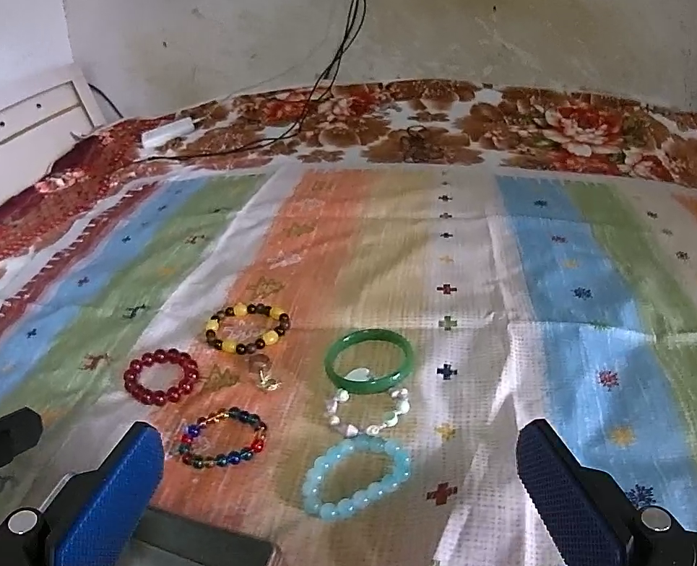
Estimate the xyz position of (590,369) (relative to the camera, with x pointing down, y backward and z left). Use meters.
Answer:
(0.070, -0.324, -0.201)

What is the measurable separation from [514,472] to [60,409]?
376 millimetres

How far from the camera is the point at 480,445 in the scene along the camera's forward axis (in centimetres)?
28.2

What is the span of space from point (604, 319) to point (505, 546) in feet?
0.82

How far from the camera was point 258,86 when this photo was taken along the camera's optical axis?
1.09 metres

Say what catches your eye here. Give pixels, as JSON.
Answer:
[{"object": "pearl bracelet", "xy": [366, 411]}, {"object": "yellow-brown bead bracelet", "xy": [247, 328]}, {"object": "light blue bead bracelet", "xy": [358, 477]}, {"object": "multicoloured bead bracelet", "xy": [225, 436]}, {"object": "red bead bracelet", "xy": [161, 375]}, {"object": "green bangle", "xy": [370, 369]}]

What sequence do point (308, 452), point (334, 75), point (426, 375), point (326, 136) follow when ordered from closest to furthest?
point (308, 452)
point (426, 375)
point (326, 136)
point (334, 75)

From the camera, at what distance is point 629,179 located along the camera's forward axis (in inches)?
26.65

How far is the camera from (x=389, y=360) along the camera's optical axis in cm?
36.4

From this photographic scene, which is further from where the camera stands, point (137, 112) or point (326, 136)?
point (137, 112)

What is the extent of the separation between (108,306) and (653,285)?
62.3cm

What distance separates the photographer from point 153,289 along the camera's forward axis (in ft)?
1.60

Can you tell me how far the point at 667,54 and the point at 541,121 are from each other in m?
0.46

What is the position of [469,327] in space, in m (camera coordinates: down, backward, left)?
(0.039, -0.382, -0.107)

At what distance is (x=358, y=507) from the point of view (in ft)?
0.83

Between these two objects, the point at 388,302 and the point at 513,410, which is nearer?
the point at 513,410

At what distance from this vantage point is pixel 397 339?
1.240 ft

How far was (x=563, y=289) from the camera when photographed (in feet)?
1.37
